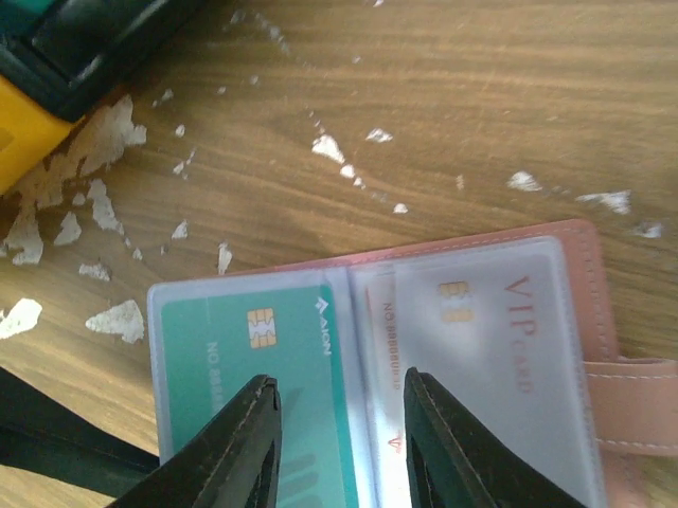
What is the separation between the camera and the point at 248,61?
0.162 metres

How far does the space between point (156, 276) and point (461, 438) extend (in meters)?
0.147

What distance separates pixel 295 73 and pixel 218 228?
0.066 meters

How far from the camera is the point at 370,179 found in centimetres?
14.3

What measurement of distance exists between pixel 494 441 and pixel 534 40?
4.72 inches

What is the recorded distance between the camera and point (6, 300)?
20.5 cm

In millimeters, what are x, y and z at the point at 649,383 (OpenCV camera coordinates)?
(75, 31, 100)

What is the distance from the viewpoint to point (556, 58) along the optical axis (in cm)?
12.4

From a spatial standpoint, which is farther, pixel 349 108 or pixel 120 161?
pixel 120 161

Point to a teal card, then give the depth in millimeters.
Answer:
[286,361], 118 millimeters

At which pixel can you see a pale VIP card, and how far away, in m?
[497, 327], 0.112 m

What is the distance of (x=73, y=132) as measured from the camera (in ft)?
0.636

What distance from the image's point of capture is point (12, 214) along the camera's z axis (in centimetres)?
20.7

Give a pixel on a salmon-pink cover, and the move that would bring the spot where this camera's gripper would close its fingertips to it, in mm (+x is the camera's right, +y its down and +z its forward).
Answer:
(589, 275), offset (70, -27, 21)

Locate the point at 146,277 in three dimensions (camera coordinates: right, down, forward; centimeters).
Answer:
(-8.2, 0.9, 17.5)

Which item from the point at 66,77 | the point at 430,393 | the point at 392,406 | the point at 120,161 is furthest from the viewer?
the point at 120,161

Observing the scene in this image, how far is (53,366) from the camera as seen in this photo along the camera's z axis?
0.192 metres

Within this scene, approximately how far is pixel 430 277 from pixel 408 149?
4.6 centimetres

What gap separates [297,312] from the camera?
122 millimetres
